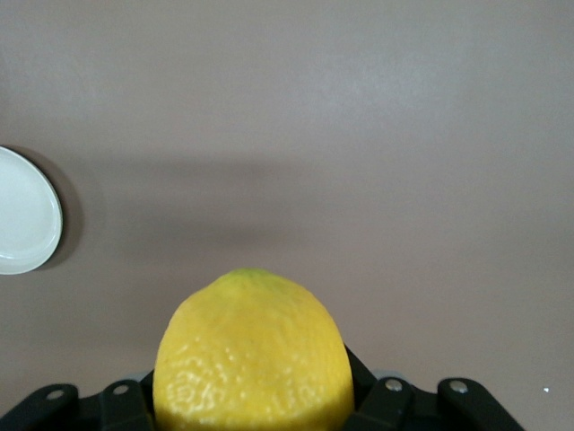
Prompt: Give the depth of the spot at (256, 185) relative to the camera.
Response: 501 mm

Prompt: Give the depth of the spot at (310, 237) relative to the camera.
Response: 519 mm

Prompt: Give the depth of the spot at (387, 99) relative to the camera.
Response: 462 mm

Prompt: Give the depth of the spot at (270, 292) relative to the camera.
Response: 119 mm

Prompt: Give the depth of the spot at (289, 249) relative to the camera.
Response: 525 mm

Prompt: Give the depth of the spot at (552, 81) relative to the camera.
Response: 447 mm

